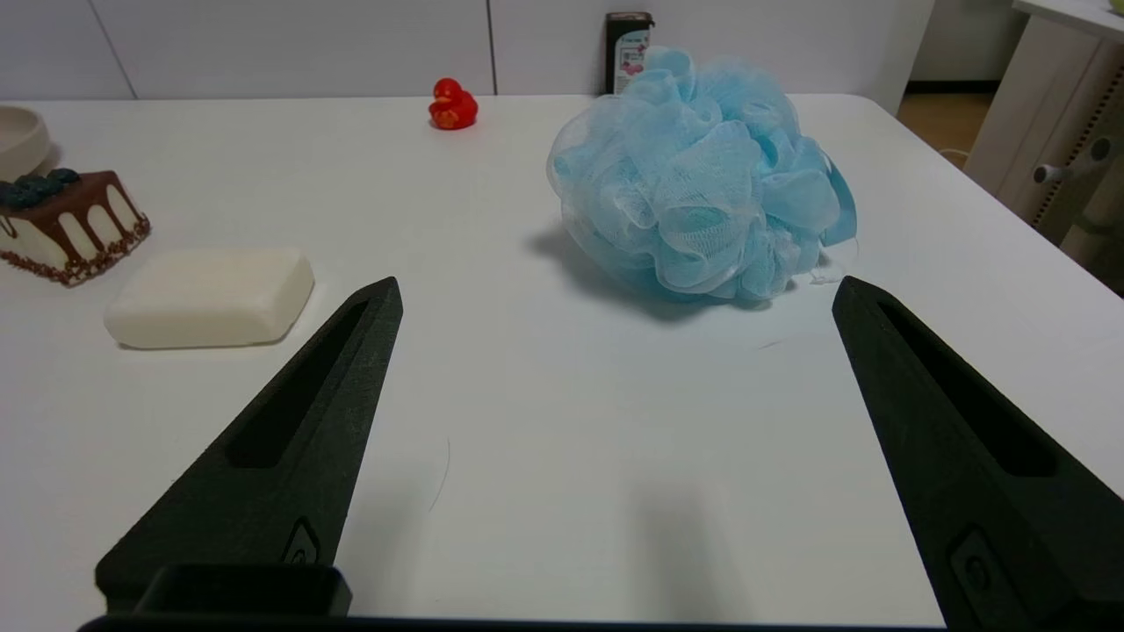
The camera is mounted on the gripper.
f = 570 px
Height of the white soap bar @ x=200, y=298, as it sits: 26 mm.
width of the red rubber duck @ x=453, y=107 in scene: 37 mm.
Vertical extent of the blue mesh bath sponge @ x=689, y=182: 111 mm.
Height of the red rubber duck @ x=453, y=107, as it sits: 34 mm.
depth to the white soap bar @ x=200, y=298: 277 mm.
